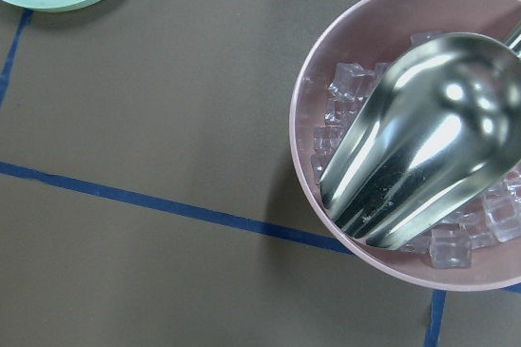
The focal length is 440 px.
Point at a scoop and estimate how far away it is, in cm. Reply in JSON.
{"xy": [447, 123], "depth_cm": 26.8}
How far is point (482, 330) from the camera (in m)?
0.34
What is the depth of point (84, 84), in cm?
38.8
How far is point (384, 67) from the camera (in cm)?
33.3
